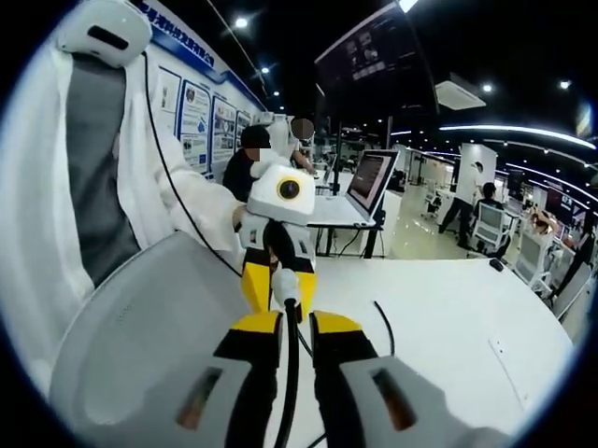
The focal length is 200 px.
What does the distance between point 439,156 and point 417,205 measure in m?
1.80

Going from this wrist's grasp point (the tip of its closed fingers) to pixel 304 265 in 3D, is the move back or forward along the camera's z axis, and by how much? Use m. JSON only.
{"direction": "forward", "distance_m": 0.058}

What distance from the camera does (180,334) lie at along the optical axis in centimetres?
19.3

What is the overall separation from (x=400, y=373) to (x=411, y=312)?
1.587ft

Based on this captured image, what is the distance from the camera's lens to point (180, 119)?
5.084 feet

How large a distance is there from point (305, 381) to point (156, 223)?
0.35 meters

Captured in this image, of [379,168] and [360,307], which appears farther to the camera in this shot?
[379,168]

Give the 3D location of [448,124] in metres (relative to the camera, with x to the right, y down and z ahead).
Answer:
(3.890, -2.583, 3.542)

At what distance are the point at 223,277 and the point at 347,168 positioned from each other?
14.277 ft

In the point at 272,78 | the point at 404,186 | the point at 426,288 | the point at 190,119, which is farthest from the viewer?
the point at 404,186

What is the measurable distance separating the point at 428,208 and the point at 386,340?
14.222 feet

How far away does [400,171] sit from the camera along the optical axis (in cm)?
481.9

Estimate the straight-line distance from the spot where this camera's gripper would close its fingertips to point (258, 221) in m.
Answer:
0.12

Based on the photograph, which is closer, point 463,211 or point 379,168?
point 379,168

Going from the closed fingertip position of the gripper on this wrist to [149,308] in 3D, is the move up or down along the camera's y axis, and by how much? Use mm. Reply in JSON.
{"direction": "down", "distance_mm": 39}

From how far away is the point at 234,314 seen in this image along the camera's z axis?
31.4 cm

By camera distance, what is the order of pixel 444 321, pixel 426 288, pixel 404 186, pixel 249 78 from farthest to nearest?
pixel 404 186, pixel 249 78, pixel 426 288, pixel 444 321

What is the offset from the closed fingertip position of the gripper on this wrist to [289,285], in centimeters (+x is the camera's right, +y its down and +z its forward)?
(-1.2, -1.5, 1.6)

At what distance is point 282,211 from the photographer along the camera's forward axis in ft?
0.72

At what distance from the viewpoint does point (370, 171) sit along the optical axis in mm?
685

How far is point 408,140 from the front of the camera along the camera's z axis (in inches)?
186.67

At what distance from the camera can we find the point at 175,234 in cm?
24.9

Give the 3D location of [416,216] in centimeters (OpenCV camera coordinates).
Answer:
(265.8, -16.2, 390.2)

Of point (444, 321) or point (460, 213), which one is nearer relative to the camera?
point (444, 321)

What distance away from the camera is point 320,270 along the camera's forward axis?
59.7cm

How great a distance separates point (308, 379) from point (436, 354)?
0.929 ft

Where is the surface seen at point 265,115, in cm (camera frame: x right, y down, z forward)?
(-78.1, -252.4, 405.0)
